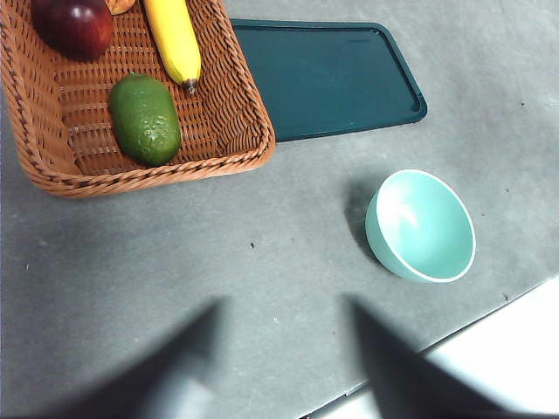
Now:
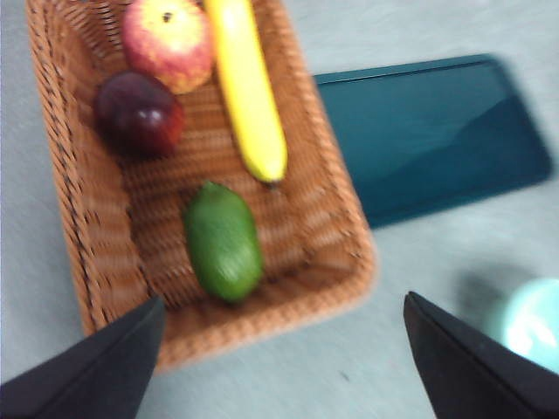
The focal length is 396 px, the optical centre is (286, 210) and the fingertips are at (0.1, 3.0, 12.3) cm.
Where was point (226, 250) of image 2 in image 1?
[147, 114]
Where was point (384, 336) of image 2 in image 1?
[285, 218]
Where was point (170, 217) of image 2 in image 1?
[98, 108]
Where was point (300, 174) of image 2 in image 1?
[214, 80]
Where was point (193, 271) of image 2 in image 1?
[117, 149]
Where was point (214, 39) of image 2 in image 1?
out of view
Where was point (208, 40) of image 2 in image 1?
out of view
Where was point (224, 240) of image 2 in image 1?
[145, 104]
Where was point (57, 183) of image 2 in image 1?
out of view
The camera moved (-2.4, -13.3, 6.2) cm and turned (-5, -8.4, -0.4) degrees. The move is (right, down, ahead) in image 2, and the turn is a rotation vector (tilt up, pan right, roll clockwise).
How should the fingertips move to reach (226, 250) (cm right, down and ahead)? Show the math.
Match in image 1: (147, 114)
Lens distortion: small
Without the rotation = (147, 114) rotated by (5, 8.4, 0.4) degrees = (208, 80)
Shift in y = 80 − 250 = -170 px
Pixels from centre = 80 − 210 = -130 px
Depth = (focal length × move down − pixels from centre × move ahead) ÷ shift = (396 × (-13.3) − (-130) × 6.2) ÷ (-170) = (-5266.8 − (-806)) ÷ (-170) = -4460.8 ÷ (-170) = 26.2 cm
Right of the camera = (x − centre x) × depth ÷ focal length = (226 − 286) × 26.2 ÷ 396 = -4.0 cm
Down from the camera = (y − centre y) × depth ÷ focal length = (250 − 210) × 26.2 ÷ 396 = 2.6 cm
Offset = (right, down, depth) − fingertips = (-4.0, 2.6, 26.2) − (0.1, 3.0, 12.3) = (-4.1, -0.4, 13.9) cm
Between the fingers? no
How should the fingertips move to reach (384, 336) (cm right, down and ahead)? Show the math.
Match in image 1: (285, 218)
Lens distortion: small
Without the rotation = (285, 218) rotated by (5, 8.4, 0.4) degrees = (344, 183)
Shift in y = 183 − 336 = -153 px
Pixels from centre = 183 − 210 = -27 px
Depth = (focal length × move down − pixels from centre × move ahead) ÷ shift = (396 × (-13.3) − (-27) × 6.2) ÷ (-153) = (-5266.8 − (-167.4)) ÷ (-153) = -5099.4 ÷ (-153) = 33.3 cm
Right of the camera = (x − centre x) × depth ÷ focal length = (384 − 286) × 33.3 ÷ 396 = 8.2 cm
Down from the camera = (y − centre y) × depth ÷ focal length = (336 − 210) × 33.3 ÷ 396 = 10.6 cm
Offset = (right, down, depth) − fingertips = (8.2, 10.6, 33.3) − (0.1, 3.0, 12.3) = (8.1, 7.6, 21.0) cm
Between the fingers? no
